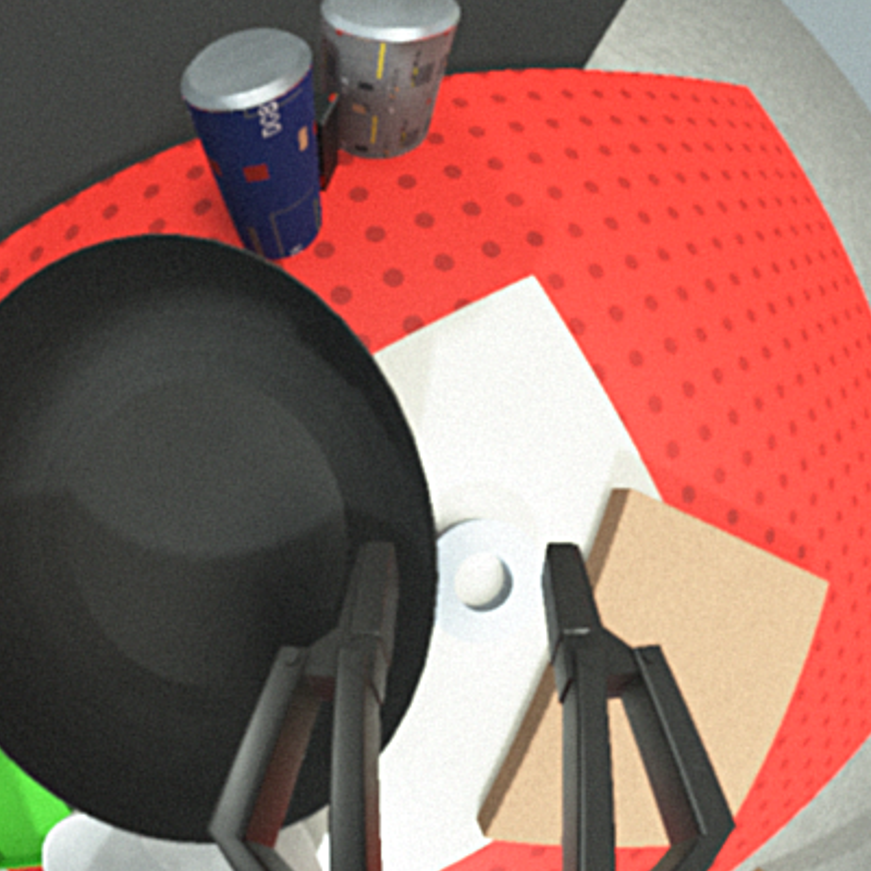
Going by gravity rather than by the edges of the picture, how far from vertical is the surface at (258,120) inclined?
0°

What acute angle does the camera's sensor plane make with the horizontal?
11°

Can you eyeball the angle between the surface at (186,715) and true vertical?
34°

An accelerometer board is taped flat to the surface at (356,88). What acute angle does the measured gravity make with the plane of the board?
0°

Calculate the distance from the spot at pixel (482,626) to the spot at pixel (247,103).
260 mm

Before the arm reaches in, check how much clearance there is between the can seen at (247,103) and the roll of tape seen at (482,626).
180 mm

